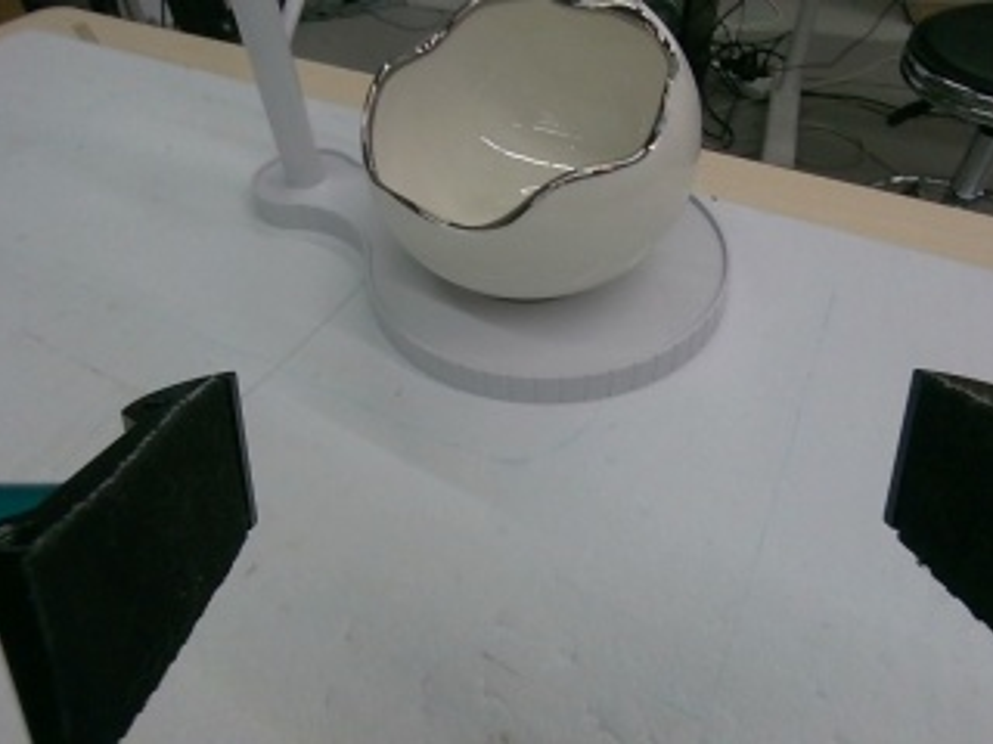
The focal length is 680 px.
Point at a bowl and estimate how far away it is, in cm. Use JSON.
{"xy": [532, 147], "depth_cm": 31.5}
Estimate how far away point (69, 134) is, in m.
0.436
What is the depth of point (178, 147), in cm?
41.8
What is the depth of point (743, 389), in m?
0.270
